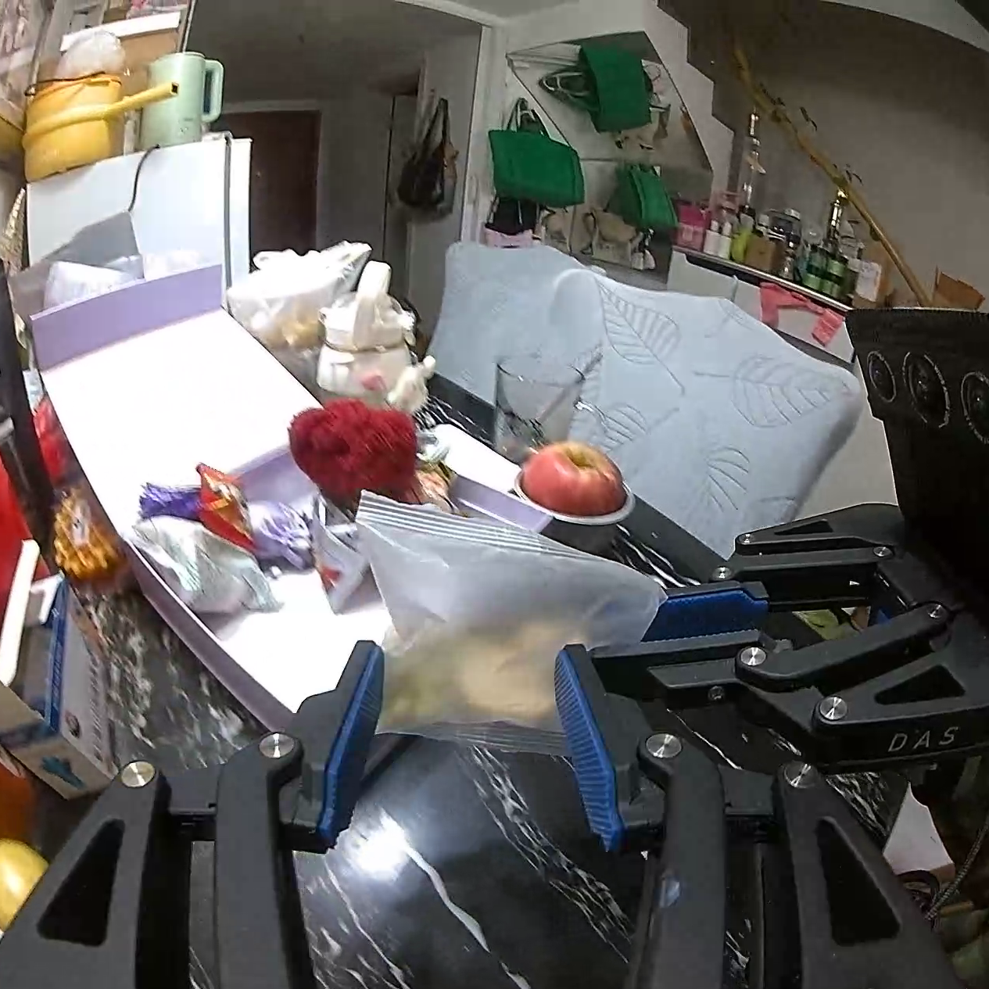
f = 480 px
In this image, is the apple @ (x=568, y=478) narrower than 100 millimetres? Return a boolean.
True

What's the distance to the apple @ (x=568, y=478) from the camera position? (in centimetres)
34.2 centimetres.

